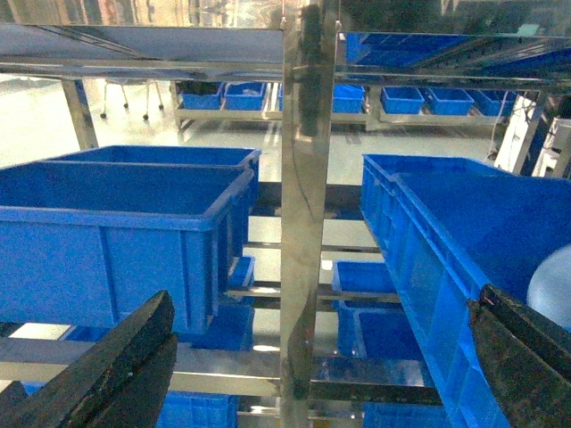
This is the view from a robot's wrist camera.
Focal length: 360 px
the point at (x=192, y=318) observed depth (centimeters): 48
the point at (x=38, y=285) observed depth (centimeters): 48
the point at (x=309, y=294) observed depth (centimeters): 37
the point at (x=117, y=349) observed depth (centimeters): 8
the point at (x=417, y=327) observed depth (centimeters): 50
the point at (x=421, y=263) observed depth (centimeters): 50
